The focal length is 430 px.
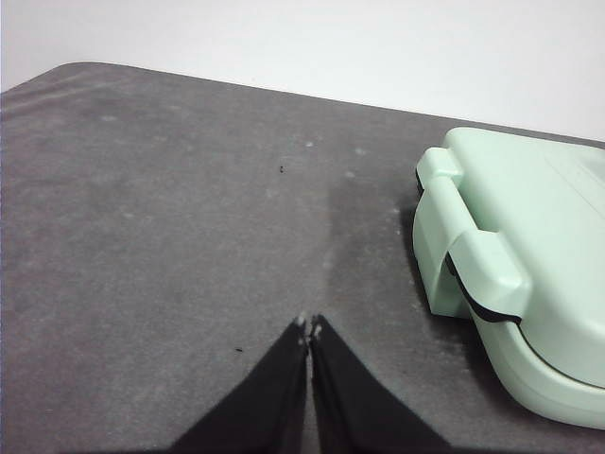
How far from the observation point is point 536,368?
20.5 cm

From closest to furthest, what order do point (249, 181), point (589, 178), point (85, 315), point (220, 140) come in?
point (85, 315) → point (589, 178) → point (249, 181) → point (220, 140)

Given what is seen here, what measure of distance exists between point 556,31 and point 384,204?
0.446 m

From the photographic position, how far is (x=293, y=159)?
1.587 ft

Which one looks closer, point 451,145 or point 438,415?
point 438,415

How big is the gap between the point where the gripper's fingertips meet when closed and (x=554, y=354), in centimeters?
13.7

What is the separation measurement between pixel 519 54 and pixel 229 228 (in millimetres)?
554

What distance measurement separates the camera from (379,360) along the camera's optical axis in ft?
0.859

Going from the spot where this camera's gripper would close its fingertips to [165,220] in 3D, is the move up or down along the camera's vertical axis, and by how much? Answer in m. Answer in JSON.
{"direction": "up", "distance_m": 0.035}

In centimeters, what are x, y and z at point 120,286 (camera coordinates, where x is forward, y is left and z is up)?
(28.3, 12.4, -3.9)

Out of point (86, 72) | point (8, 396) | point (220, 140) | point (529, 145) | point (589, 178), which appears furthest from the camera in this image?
point (86, 72)

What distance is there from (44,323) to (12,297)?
0.033 m

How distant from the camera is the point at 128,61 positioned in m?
0.679

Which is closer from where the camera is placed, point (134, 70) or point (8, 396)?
point (8, 396)

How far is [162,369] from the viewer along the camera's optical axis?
0.774 feet

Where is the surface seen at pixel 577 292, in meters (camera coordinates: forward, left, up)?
(0.202, -0.125, -0.031)

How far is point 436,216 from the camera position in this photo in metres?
0.298

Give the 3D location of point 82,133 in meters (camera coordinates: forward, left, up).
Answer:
(0.462, 0.243, 0.100)

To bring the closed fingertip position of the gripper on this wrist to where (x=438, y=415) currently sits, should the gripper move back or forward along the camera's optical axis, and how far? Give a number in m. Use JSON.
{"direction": "forward", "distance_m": 0.113}

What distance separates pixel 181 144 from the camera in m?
0.476

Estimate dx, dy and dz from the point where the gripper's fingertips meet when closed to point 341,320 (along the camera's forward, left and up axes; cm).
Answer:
(16.3, -2.0, -3.2)

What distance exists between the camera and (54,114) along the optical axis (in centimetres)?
49.2

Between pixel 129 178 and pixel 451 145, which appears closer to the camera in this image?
pixel 451 145

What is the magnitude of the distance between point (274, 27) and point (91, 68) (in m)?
0.285

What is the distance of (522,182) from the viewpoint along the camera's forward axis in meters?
0.302

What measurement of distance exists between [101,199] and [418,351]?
0.280 m

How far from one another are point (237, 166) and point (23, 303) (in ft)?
0.787
